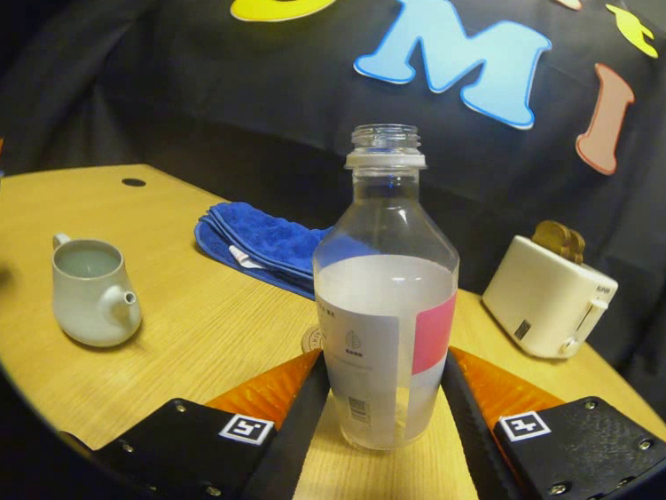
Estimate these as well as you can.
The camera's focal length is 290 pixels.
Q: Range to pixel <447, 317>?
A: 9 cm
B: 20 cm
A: A: 9 cm
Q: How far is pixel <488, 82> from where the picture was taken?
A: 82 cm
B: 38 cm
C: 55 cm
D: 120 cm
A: B: 38 cm
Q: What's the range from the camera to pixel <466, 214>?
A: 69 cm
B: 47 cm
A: B: 47 cm
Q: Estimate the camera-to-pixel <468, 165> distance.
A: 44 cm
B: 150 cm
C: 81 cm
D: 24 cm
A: A: 44 cm
